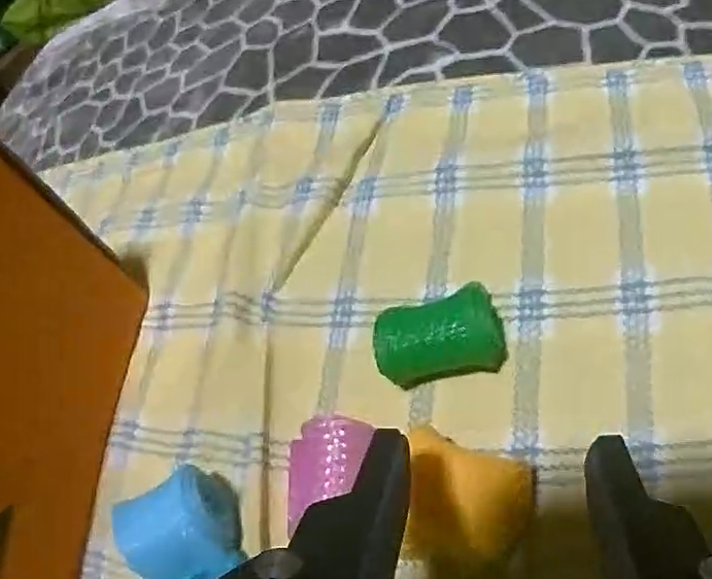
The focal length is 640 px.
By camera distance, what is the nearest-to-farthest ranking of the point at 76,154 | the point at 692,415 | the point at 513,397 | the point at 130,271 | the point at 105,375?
1. the point at 692,415
2. the point at 513,397
3. the point at 105,375
4. the point at 130,271
5. the point at 76,154

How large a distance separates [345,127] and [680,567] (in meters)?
0.202

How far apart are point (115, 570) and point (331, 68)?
0.217 meters

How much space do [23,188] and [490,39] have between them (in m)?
0.185

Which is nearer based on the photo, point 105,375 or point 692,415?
point 692,415

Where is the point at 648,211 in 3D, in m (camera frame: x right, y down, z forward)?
(0.085, -0.023, 0.170)

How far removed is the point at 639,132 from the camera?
0.604 ft

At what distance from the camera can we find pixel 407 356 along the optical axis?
0.542 feet

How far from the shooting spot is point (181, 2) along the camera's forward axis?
1.279 ft

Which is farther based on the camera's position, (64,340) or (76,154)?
(76,154)

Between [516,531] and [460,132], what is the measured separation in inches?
5.40

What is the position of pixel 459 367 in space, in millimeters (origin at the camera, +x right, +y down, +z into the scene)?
(27, 21, 165)

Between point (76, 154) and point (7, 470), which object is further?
point (76, 154)

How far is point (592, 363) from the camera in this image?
0.155m

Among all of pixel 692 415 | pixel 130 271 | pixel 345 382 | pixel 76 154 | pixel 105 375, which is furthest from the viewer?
pixel 76 154

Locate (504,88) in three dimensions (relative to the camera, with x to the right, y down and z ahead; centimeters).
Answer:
(5.2, -7.4, 21.8)

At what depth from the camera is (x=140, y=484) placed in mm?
194

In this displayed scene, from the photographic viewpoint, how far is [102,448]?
20.6 cm

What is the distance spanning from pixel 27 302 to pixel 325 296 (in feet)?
0.320

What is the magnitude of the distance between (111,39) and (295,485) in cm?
37.6

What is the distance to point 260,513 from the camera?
17.1 cm

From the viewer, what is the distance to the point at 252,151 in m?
0.254

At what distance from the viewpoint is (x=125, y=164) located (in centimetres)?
30.0
